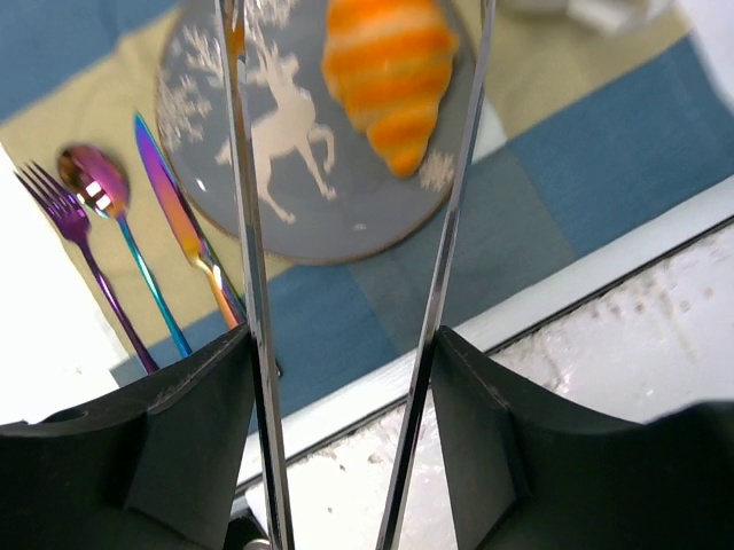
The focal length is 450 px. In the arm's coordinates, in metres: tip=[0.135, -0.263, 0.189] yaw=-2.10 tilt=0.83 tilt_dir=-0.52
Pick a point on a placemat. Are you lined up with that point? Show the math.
Placemat: pixel (617, 128)
Going straight down, the gripper lands at: (360, 293)
Gap right in the picture ≈ 0.172 m
Gap up in the picture ≈ 0.111 m
Picture right, in the arm's axes = (cos(yaw), sin(yaw)) = (cos(-2.10), sin(-2.10)) = (-0.505, -0.863)
Picture up, in the arm's axes = (-sin(yaw), cos(yaw)) = (0.863, -0.505)
Move = gap right * picture right + gap up * picture up = 0.172 * (-0.505, -0.863) + 0.111 * (0.863, -0.505) = (0.009, -0.204) m
Goal = tip + move = (0.135, -0.263) + (0.009, -0.204) = (0.144, -0.467) m
Distance to move = sqrt(0.009^2 + (-0.204)^2) = 0.204 m
Lined up (within 0.02 m)? 0.204 >= 0.02, so no
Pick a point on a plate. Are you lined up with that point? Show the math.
Plate: pixel (335, 206)
Going straight down, the gripper lands at: (360, 293)
Gap right in the picture ≈ -0.017 m
Gap up in the picture ≈ 0.059 m
Picture right, in the arm's axes = (cos(yaw), sin(yaw)) = (cos(-2.10), sin(-2.10)) = (-0.505, -0.863)
Picture up, in the arm's axes = (-sin(yaw), cos(yaw)) = (0.863, -0.505)
Move = gap right * picture right + gap up * picture up = -0.017 * (-0.505, -0.863) + 0.059 * (0.863, -0.505) = (0.060, -0.015) m
Goal = tip + move = (0.135, -0.263) + (0.060, -0.015) = (0.195, -0.278) m
Distance to move = sqrt(0.060^2 + (-0.015)^2) = 0.062 m
Lined up (within 0.02 m)? 0.062 >= 0.02, so no
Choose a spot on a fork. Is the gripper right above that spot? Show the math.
Fork: pixel (67, 214)
Going straight down, the gripper lands at: (360, 293)
Gap right in the picture ≈ -0.215 m
Gap up in the picture ≈ 0.057 m
Picture right, in the arm's axes = (cos(yaw), sin(yaw)) = (cos(-2.10), sin(-2.10)) = (-0.505, -0.863)
Picture up, in the arm's axes = (-sin(yaw), cos(yaw)) = (0.863, -0.505)
Move = gap right * picture right + gap up * picture up = -0.215 * (-0.505, -0.863) + 0.057 * (0.863, -0.505) = (0.158, 0.157) m
Goal = tip + move = (0.135, -0.263) + (0.158, 0.157) = (0.293, -0.106) m
Distance to move = sqrt(0.158^2 + 0.157^2) = 0.223 m
Lined up (within 0.02 m)? 0.223 >= 0.02, so no
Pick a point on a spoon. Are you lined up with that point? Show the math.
Spoon: pixel (87, 171)
Going straight down, the gripper lands at: (360, 293)
Gap right in the picture ≈ -0.185 m
Gap up in the picture ≈ 0.084 m
Picture right, in the arm's axes = (cos(yaw), sin(yaw)) = (cos(-2.10), sin(-2.10)) = (-0.505, -0.863)
Picture up, in the arm's axes = (-sin(yaw), cos(yaw)) = (0.863, -0.505)
Move = gap right * picture right + gap up * picture up = -0.185 * (-0.505, -0.863) + 0.084 * (0.863, -0.505) = (0.166, 0.117) m
Goal = tip + move = (0.135, -0.263) + (0.166, 0.117) = (0.301, -0.146) m
Distance to move = sqrt(0.166^2 + 0.117^2) = 0.203 m
Lined up (within 0.02 m)? 0.203 >= 0.02, so no
